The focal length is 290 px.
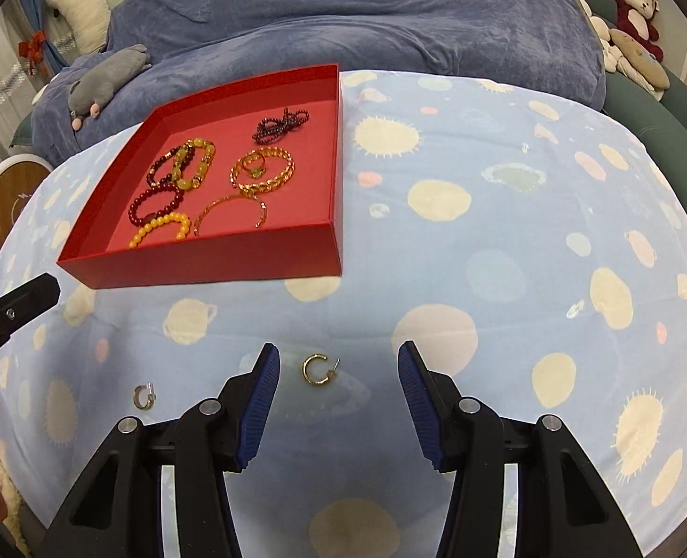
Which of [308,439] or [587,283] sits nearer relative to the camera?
[308,439]

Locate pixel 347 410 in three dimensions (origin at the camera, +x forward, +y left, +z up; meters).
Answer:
(0.139, -0.002, -0.067)

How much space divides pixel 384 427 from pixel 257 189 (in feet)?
0.625

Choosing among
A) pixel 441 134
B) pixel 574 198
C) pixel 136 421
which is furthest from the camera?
pixel 441 134

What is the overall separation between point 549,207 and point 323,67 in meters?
0.262

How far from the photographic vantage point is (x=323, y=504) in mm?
114

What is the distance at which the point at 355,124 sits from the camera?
10.12 inches

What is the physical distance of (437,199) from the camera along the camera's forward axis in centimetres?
20.1

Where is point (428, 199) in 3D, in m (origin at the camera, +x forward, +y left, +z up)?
(0.202, -0.062, 0.058)

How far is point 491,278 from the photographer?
166 mm

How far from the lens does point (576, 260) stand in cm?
16.5

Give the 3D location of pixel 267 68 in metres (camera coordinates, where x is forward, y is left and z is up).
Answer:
(0.624, 0.203, 0.574)

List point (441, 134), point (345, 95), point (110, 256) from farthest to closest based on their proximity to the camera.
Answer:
point (345, 95) → point (441, 134) → point (110, 256)

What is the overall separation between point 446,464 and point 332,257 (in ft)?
0.387

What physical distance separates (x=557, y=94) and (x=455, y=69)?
0.362 meters

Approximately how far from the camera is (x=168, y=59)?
31.59 inches

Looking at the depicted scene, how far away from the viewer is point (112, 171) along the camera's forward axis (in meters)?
0.216

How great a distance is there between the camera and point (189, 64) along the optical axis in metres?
0.676

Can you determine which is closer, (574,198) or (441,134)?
(574,198)

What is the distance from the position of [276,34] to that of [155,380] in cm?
96.5

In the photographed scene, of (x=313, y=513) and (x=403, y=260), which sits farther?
(x=403, y=260)

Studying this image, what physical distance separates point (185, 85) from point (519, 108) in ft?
2.846

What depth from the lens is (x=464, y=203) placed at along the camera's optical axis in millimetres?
197
